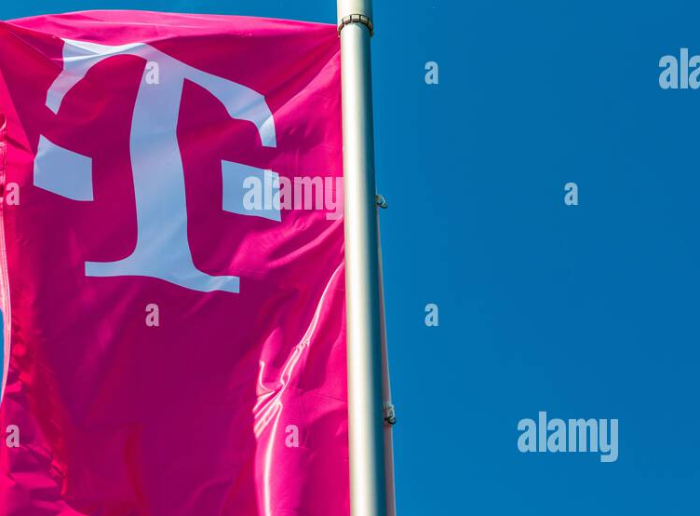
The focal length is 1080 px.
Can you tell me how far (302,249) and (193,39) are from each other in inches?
68.4

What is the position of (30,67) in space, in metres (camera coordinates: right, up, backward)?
(-2.22, 1.32, -7.35)

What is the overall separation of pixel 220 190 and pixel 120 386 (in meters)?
1.48

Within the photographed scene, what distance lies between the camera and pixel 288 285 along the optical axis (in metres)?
6.99

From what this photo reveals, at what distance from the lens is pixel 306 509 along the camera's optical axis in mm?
6352

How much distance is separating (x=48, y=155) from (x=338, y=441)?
269cm

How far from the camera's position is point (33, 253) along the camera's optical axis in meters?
6.82

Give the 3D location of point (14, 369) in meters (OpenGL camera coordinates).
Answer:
(-2.06, -0.68, -6.54)

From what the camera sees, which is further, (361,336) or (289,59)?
(289,59)

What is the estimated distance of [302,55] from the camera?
24.7 ft

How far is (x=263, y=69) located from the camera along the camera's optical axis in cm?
754

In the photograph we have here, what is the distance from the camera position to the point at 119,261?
7006mm

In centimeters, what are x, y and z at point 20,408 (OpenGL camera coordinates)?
(-198, -91, -643)

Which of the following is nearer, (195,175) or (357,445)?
(357,445)

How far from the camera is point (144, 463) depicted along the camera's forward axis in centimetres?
658

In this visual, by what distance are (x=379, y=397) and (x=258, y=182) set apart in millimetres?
1946

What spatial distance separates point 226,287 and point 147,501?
143 centimetres

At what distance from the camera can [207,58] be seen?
7.55m

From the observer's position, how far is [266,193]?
285 inches

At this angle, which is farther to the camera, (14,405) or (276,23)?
(276,23)

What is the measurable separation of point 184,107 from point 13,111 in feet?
3.82
